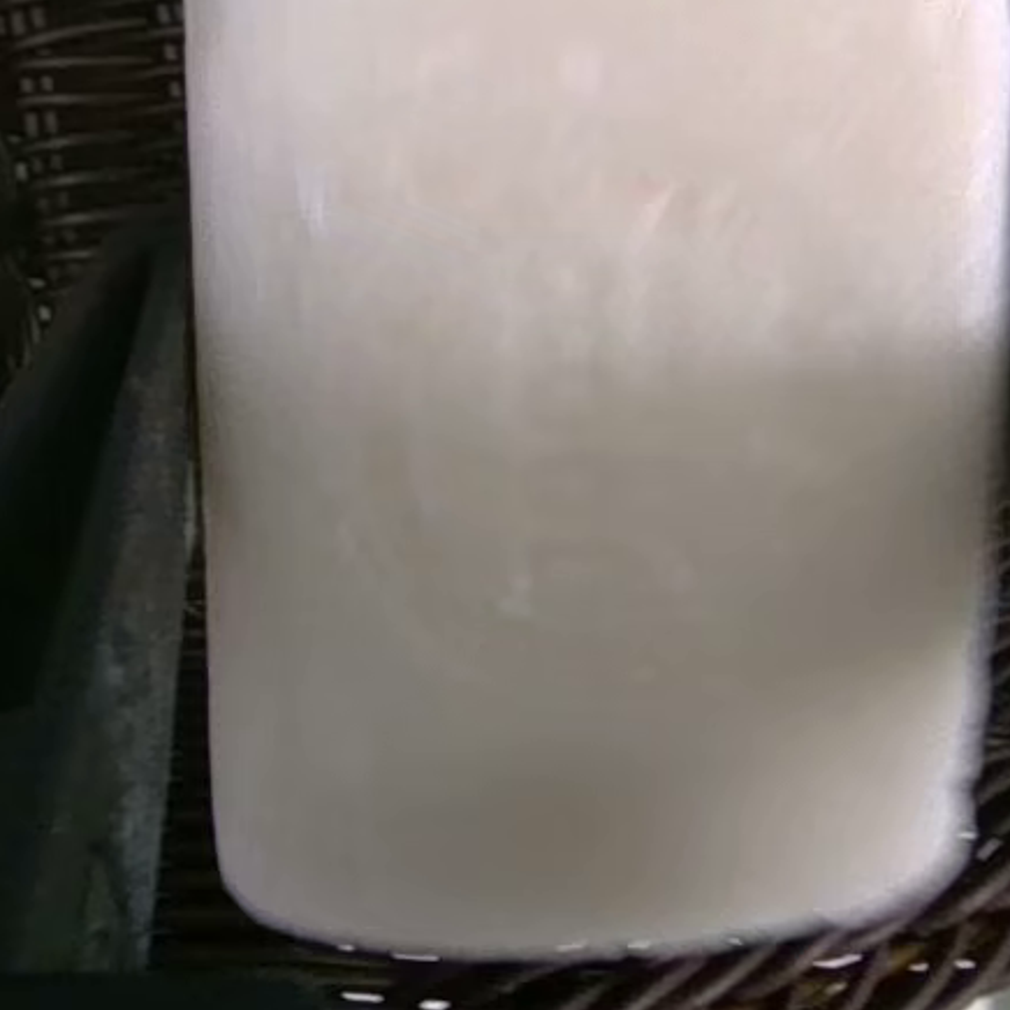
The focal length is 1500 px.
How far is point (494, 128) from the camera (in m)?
0.138
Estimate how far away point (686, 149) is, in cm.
13.9
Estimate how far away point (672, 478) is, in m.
0.142
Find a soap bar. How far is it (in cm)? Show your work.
Position in the image: (596, 390)
Opposite edges: (198, 379), (1006, 379)
Span in the image = 1006 - 198 = 808 px
Real span ≈ 7.9 cm
Depth = focal length · real span / span in the image = 1500 · 7.9 / 808 = 14.7 cm
